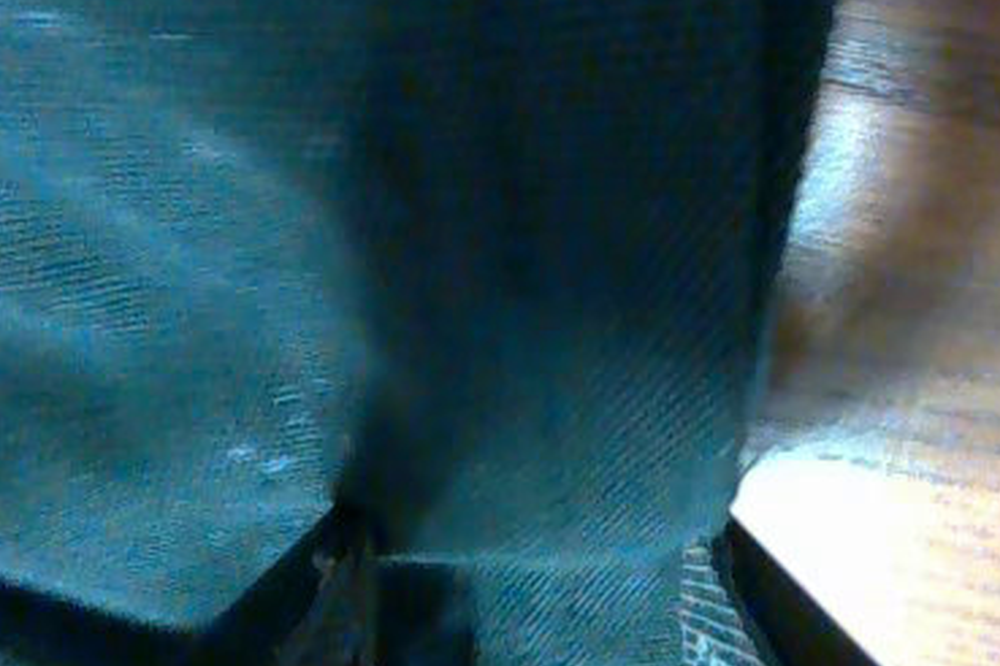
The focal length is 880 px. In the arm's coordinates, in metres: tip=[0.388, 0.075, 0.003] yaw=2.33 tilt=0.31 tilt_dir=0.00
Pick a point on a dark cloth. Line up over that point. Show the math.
Dark cloth: at (242, 104)
Going straight down, the gripper lands at: (536, 548)
Error right in the image ~ -0.027 m
Error up in the image ~ 0.050 m
Image right, in the arm's axes = (cos(yaw), sin(yaw)) = (cos(2.33), sin(2.33)) = (-0.688, 0.725)
Image up, in the arm's axes = (-sin(yaw), cos(yaw)) = (-0.725, -0.688)
Move = error right * image right + error up * image up = -0.027 * (-0.688, 0.725) + 0.050 * (-0.725, -0.688) = (-0.018, -0.054) m
Goal = tip + move = (0.388, 0.075) + (-0.018, -0.054) = (0.370, 0.021) m
Length of the move = sqrt((-0.018)**2 + (-0.054)**2) = 0.057 m
Lined up already (within 0.02 m)? 0.057 >= 0.02, so no
